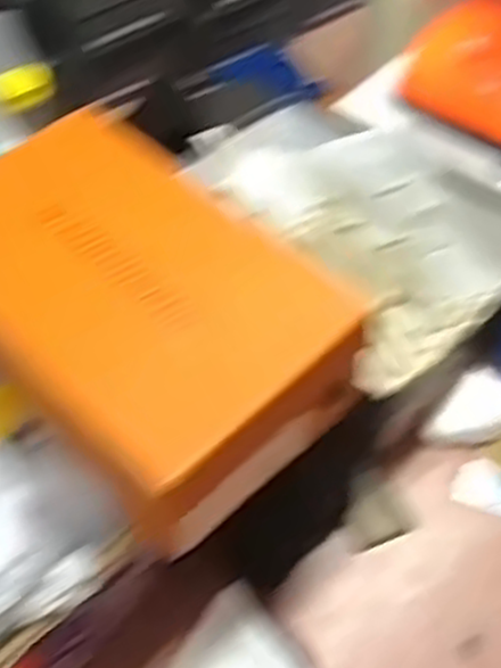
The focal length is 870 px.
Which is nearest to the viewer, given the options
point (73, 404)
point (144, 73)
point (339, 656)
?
point (73, 404)

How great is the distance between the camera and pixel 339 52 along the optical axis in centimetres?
103.7

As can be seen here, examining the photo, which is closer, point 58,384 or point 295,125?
point 58,384

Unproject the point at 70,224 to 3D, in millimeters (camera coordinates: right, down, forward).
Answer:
(-117, -71, 562)

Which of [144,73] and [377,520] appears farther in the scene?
[144,73]

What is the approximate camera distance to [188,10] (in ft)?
3.092

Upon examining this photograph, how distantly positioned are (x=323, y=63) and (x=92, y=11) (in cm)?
29.2

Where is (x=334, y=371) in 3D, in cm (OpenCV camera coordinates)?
(5.1, 2.3, 53.8)

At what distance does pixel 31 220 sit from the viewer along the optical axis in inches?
22.07

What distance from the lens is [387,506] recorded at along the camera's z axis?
2.300 ft

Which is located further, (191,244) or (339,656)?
(339,656)

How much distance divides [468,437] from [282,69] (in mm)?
526

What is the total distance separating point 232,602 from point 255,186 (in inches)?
15.74

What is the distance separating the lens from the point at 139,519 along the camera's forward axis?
0.521 m

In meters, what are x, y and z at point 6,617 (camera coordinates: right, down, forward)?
(-0.133, 0.154, 0.487)

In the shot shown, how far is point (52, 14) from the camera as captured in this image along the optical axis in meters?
0.904

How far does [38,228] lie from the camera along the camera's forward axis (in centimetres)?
55.9

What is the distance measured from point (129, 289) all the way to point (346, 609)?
28.4 cm

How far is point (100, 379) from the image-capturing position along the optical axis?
52.4 centimetres

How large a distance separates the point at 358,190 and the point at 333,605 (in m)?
0.385

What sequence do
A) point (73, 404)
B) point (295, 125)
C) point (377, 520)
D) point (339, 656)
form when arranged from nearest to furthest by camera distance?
point (73, 404)
point (339, 656)
point (377, 520)
point (295, 125)

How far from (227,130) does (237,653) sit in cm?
48.5

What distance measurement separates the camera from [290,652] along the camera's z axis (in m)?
0.588
